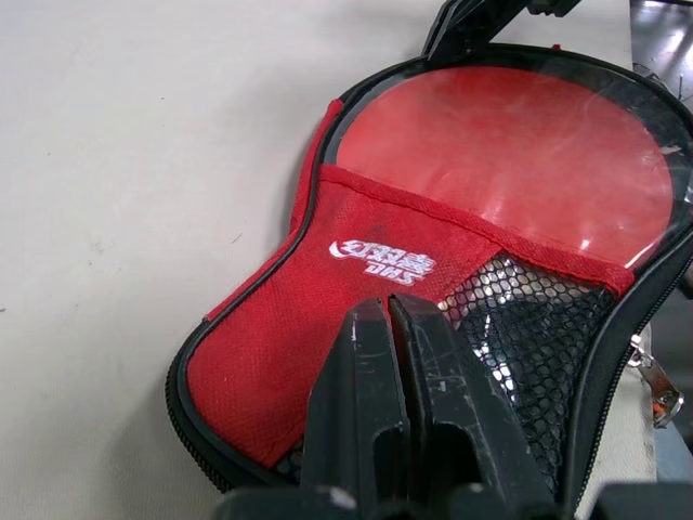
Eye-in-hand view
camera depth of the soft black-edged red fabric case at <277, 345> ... 4.8 inches
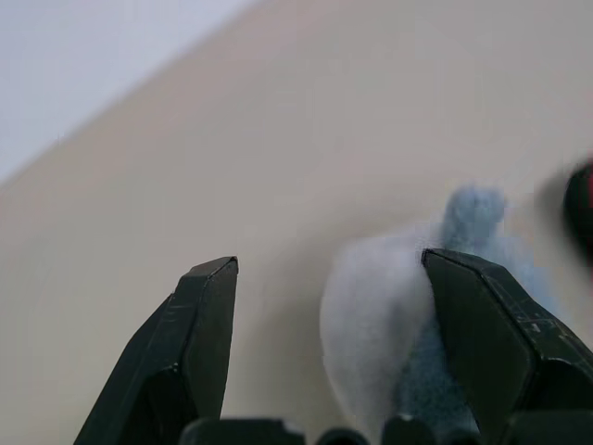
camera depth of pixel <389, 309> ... 3.9 inches
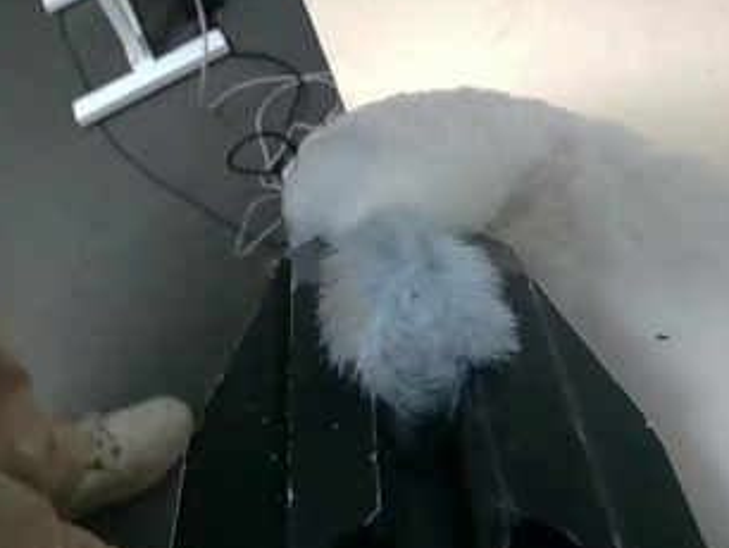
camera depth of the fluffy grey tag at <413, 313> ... 3.0 inches
